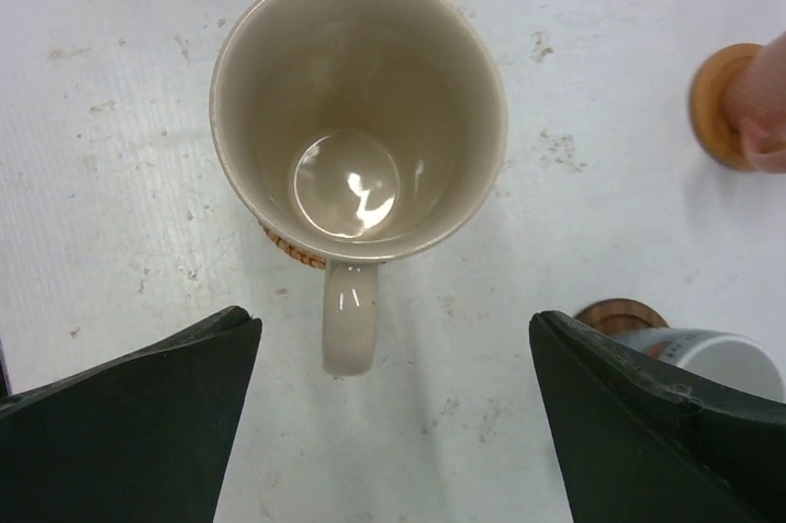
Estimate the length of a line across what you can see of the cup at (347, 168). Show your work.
Real size ≈ 8.6 cm
Edges: (255, 215), (502, 90)
Apparent size = √((502 − 255)² + (215 − 90)²) = 277 px
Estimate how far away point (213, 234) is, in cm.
27.8
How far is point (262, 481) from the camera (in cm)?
27.9
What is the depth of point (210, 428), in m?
0.12
